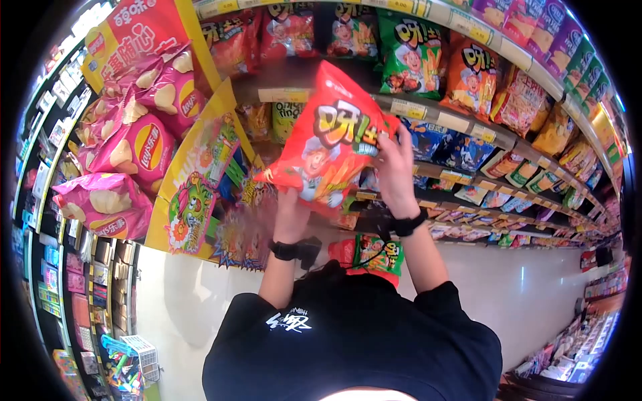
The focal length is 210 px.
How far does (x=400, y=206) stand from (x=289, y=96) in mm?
331

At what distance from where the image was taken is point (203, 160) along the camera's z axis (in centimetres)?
33.6

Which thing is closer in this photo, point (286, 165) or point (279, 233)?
point (286, 165)

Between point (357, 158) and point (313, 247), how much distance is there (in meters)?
0.195

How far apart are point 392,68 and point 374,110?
0.159 metres

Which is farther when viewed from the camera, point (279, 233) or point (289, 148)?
point (279, 233)

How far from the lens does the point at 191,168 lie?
1.002 feet

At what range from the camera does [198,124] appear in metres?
0.285

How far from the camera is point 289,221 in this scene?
35.9cm

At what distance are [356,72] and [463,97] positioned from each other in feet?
0.969

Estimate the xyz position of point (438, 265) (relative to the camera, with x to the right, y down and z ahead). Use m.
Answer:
(0.216, 0.115, 0.332)

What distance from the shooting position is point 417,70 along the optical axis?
329mm

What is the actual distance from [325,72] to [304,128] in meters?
0.093

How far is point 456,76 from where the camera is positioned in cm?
33.2

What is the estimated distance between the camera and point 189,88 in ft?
0.737

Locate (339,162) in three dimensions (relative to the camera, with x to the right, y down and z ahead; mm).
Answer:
(23, -60, 286)

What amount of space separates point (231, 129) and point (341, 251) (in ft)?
2.715

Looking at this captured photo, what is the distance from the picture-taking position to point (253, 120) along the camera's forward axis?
0.562m

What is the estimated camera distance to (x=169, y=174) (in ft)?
0.827

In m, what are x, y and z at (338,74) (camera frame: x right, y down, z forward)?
(0.022, -0.191, 0.258)
